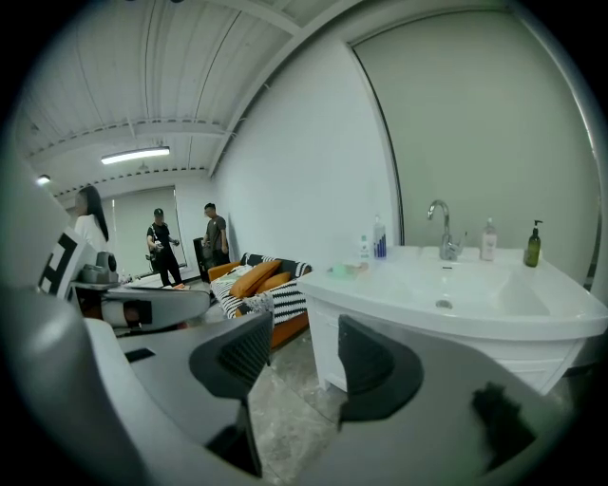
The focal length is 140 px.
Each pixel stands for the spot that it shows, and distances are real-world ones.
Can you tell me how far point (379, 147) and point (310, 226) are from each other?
28.53 inches

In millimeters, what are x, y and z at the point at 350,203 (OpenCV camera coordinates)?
(274, -259, 849)

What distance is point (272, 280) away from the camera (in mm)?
1214

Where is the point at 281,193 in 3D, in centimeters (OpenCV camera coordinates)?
(-23.4, -49.9, 131.2)

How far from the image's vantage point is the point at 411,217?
2.412 feet

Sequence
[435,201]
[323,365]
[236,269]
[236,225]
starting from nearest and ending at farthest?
1. [435,201]
2. [323,365]
3. [236,269]
4. [236,225]

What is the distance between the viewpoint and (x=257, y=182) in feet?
5.258

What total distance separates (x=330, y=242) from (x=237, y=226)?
75.16 inches

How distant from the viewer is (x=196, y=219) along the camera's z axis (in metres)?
2.974

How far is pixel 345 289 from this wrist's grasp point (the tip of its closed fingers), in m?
0.342

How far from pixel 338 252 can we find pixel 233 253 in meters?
2.562

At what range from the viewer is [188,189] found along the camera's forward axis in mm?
2821

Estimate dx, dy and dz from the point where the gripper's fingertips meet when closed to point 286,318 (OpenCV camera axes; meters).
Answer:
(-0.130, 0.459, 0.821)

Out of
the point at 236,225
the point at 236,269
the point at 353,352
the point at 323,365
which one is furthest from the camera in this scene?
the point at 236,225

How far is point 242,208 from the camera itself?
2051mm

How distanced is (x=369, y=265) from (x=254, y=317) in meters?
0.625

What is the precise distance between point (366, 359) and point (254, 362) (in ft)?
0.210

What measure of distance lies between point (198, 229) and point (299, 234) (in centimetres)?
315.0

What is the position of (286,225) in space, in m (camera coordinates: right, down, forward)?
(-0.188, -0.188, 1.350)

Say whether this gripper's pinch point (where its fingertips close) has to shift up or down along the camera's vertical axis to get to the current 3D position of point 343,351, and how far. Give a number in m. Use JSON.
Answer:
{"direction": "down", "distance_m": 0.021}

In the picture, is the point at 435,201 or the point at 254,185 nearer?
the point at 435,201

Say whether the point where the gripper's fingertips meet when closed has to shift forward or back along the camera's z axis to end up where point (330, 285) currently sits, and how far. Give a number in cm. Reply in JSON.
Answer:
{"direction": "forward", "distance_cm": 35.3}

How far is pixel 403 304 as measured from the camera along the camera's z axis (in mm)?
287

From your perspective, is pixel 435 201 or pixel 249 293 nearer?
pixel 435 201

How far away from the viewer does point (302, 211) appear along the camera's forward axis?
1.160 meters

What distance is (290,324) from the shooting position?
3.311 ft

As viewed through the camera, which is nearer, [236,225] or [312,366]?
[312,366]
